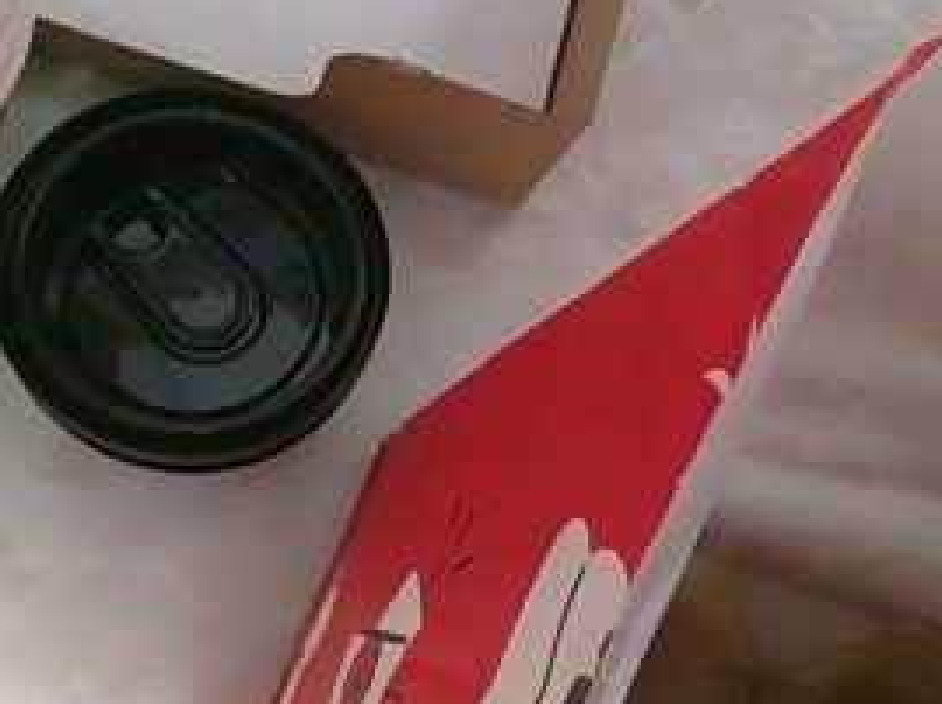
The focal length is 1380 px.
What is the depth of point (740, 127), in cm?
40.7
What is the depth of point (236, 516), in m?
0.338
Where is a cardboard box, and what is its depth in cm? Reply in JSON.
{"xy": [404, 117], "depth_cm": 33.6}
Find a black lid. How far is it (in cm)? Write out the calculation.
Pixel: (187, 271)
Opposite edges: (185, 92), (185, 471)
Span in the image = 471 - 92 = 379 px
Actual span ≈ 8.8 cm
Distance from the camera = focal length * actual span / span in the image = 1380 * 8.8 / 379 = 32.0 cm
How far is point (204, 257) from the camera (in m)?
0.329
